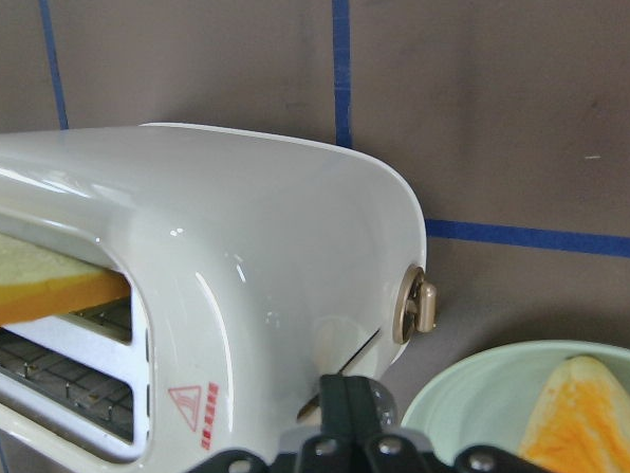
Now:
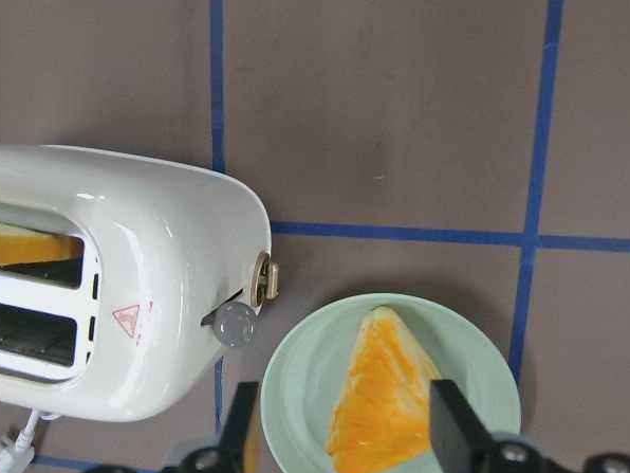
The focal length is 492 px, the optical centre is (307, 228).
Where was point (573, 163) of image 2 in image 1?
out of view
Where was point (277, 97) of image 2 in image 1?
[430, 41]
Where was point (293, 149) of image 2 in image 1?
[452, 117]
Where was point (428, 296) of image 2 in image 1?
out of view
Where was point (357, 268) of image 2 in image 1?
[547, 292]
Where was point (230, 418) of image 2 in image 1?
on the gripper
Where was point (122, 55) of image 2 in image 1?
[225, 2]
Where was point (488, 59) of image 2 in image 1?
out of view
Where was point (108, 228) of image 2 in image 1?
[153, 269]
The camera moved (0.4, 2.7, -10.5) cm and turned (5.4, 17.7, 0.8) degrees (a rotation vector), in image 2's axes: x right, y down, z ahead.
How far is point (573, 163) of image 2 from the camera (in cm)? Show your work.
In image 1: out of view, so can't triangulate
Depth ≈ 34.8 cm
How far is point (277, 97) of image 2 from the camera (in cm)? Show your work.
In image 1: (430, 41)
Lens distortion: small
Without the rotation = (430, 41) rotated by (-5.4, -17.7, -0.8) degrees = (272, 96)
Disparity in x = 272 − 277 = -5 px, too small to triangulate
Depth ≈ 37.2 cm
